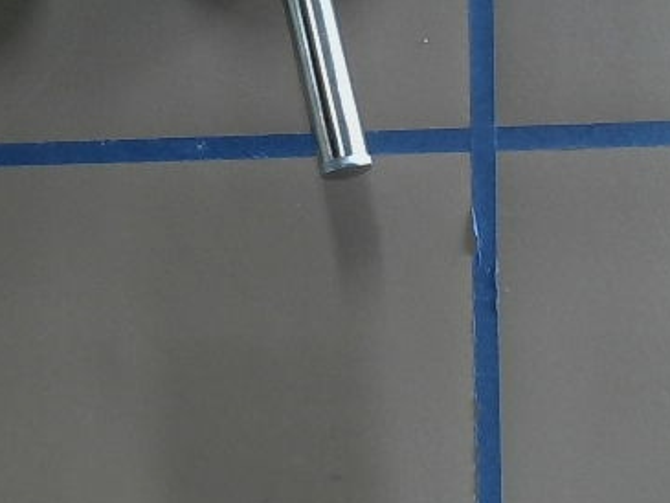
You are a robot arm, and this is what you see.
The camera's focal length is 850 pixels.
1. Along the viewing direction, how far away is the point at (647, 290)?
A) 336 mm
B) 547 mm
A
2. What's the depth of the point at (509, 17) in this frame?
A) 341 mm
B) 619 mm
A
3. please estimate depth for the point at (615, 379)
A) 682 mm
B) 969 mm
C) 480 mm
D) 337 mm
D
